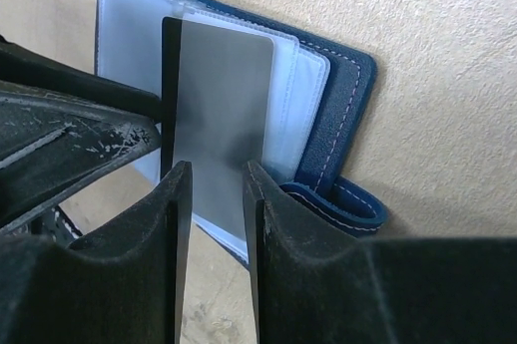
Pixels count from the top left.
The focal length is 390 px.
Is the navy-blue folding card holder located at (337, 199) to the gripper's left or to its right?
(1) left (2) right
2
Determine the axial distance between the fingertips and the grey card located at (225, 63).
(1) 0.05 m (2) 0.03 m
2
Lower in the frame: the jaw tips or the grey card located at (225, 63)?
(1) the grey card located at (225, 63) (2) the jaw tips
2
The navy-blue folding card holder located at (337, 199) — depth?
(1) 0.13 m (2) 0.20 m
1
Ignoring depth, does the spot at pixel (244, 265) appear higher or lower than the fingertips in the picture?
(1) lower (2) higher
1
